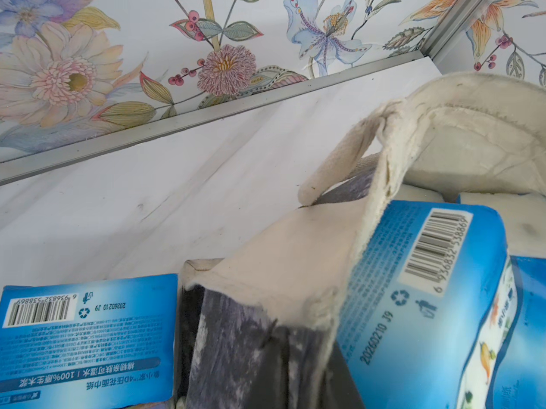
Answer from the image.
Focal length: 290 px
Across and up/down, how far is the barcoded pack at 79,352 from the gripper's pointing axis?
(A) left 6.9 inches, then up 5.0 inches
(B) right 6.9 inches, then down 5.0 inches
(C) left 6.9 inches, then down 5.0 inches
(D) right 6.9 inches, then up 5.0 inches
(C) left 6.9 inches, then down 5.0 inches
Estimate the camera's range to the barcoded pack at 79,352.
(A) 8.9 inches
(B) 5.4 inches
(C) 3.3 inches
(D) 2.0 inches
(A) 8.9 inches
